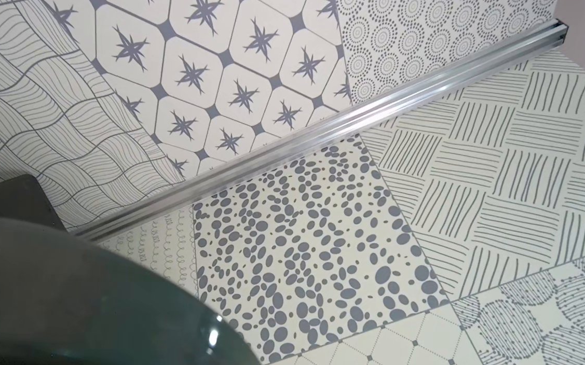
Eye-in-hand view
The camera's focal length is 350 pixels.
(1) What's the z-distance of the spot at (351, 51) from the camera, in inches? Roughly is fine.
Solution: 23 in.
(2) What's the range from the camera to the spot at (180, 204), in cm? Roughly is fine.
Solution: 67 cm.
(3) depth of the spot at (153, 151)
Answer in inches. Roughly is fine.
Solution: 24 in.
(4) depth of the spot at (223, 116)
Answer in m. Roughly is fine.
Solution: 0.60 m.
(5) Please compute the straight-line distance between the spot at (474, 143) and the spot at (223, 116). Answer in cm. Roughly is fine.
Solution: 40 cm.
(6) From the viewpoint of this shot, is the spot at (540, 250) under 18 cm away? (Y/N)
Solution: N.
